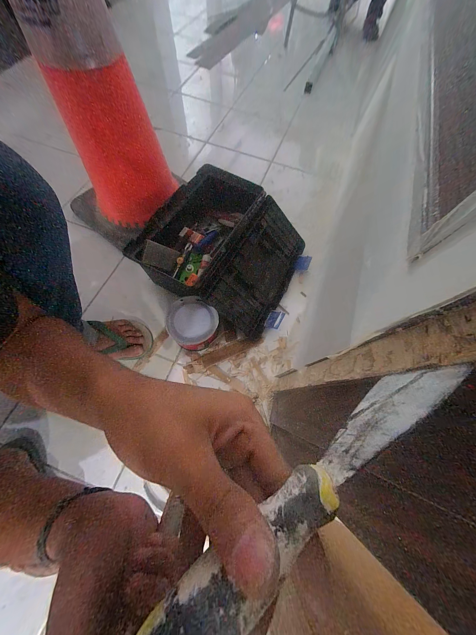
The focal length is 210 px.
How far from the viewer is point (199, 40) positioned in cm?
125.3

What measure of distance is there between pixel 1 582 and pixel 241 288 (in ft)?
2.407

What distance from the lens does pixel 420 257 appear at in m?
0.204

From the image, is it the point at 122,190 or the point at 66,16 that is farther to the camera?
the point at 122,190

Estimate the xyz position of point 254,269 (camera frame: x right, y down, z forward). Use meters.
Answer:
(0.046, -0.135, 0.581)

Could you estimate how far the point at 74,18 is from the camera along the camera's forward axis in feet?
1.114

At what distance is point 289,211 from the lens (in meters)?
0.818

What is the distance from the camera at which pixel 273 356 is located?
573mm

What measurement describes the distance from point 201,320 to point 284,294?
0.903 feet

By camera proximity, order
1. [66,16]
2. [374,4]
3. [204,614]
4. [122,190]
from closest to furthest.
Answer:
1. [204,614]
2. [66,16]
3. [122,190]
4. [374,4]

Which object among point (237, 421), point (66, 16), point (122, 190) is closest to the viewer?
point (237, 421)

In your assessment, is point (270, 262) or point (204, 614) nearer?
point (204, 614)

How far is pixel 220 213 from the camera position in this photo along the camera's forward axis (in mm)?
677

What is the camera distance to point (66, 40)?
36.6cm

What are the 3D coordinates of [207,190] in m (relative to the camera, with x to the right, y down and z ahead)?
(-0.093, -0.380, 0.622)

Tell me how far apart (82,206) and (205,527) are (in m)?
0.887

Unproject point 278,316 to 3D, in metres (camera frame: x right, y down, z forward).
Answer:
(0.114, -0.003, 0.578)

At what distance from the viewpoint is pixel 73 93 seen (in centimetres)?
46.5

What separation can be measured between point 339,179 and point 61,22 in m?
0.839

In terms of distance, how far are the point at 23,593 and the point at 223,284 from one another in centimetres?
69.8

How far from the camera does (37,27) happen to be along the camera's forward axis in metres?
0.358
